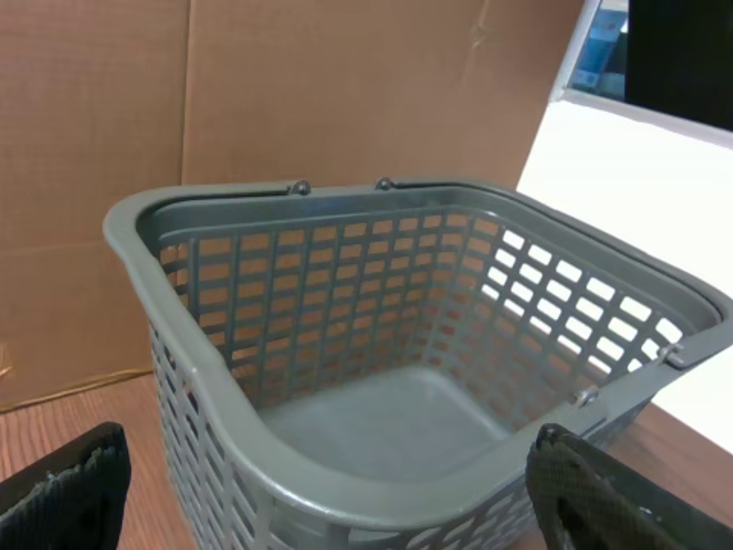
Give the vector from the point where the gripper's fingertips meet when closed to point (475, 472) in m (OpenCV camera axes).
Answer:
(0.050, 0.041, 0.097)

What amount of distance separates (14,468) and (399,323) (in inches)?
16.21

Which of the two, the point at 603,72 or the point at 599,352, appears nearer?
the point at 599,352

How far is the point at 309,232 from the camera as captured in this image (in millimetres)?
441

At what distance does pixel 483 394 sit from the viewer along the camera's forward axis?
595 mm

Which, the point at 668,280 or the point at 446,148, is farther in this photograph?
the point at 446,148

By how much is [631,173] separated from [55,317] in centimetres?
77.4

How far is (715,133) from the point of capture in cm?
68.9

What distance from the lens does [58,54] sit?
0.36m

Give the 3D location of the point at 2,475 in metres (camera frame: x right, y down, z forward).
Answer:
(-0.328, 0.181, 0.417)

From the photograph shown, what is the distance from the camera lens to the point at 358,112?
1.884 ft

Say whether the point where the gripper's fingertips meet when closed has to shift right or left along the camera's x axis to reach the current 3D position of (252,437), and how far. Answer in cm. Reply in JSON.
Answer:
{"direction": "left", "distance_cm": 3.3}

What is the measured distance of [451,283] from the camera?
592mm

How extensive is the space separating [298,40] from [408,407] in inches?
16.20

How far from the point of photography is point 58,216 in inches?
16.41

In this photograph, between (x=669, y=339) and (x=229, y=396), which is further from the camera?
(x=669, y=339)

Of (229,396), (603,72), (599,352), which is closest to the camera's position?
(229,396)

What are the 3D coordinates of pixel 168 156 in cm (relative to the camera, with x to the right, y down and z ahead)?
(-18.7, -11.2, 45.6)

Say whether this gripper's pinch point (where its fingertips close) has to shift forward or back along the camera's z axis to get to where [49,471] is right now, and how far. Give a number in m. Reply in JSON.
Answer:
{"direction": "back", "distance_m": 0.024}

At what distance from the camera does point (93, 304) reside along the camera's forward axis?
1.571 feet

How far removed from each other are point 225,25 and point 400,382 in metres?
0.43

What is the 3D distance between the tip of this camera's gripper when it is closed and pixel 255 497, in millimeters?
146

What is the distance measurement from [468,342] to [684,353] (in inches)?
11.87

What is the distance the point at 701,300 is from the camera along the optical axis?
0.42 m

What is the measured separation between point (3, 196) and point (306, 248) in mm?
254

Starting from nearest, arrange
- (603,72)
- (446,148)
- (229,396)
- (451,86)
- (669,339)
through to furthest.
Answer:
(229,396) → (669,339) → (451,86) → (446,148) → (603,72)

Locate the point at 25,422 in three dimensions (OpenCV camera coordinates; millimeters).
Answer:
(-342, 148, 467)
